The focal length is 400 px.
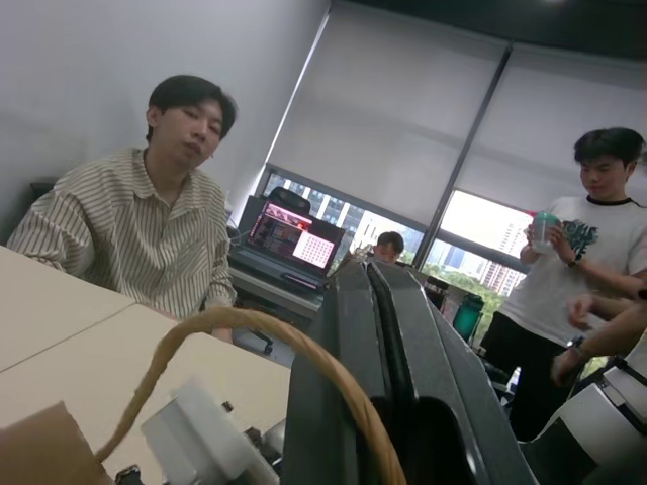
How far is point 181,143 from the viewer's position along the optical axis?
35.64 inches

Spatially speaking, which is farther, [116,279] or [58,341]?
[116,279]

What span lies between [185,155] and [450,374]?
0.952 meters

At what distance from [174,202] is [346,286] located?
3.311 feet

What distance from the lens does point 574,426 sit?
302 millimetres

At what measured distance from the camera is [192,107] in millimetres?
896

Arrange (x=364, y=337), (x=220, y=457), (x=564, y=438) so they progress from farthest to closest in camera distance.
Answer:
1. (x=564, y=438)
2. (x=220, y=457)
3. (x=364, y=337)

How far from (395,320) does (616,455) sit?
314mm

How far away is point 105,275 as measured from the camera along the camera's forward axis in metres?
0.982

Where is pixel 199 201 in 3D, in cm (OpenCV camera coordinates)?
(-32.0, -12.0, 106.0)

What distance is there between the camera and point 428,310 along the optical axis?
7.3 centimetres

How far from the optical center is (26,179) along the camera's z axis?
2.983 ft

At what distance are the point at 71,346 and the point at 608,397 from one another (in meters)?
0.527

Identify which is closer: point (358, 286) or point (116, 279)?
point (358, 286)

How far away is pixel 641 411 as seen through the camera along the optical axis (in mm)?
275

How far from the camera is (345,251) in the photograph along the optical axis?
150.1 cm

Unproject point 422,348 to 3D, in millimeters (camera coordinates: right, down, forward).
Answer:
(16, 16, 65)

